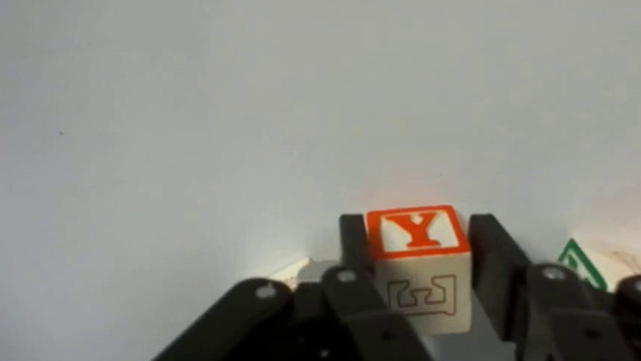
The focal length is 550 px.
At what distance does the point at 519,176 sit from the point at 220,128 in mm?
97

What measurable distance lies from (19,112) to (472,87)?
0.14 metres

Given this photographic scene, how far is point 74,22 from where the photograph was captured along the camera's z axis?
0.523 feet

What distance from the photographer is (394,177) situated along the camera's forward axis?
0.18 m

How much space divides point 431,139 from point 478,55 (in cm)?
2.9

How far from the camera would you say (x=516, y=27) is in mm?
155

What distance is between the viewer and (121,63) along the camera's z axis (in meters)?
0.17

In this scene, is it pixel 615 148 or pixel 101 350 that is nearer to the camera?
pixel 615 148

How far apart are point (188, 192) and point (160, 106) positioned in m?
0.03

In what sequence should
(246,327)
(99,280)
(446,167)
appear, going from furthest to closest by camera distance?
(99,280), (446,167), (246,327)

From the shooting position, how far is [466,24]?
155 mm

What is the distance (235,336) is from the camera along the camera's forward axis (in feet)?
0.34

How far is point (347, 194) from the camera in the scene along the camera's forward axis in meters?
0.18

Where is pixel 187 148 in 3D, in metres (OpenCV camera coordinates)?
(-0.043, -0.010, 0.177)

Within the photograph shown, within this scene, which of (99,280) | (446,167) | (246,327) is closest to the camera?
(246,327)

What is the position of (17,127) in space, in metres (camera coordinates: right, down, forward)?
(-0.097, -0.017, 0.176)

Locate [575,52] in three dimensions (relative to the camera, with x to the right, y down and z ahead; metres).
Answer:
(0.074, -0.037, 0.158)

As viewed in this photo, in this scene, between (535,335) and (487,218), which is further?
(487,218)

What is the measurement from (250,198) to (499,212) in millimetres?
84

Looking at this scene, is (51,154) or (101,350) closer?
(51,154)

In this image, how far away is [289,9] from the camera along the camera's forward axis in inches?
6.12

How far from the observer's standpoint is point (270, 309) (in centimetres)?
11.2

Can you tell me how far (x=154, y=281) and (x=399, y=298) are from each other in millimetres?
93
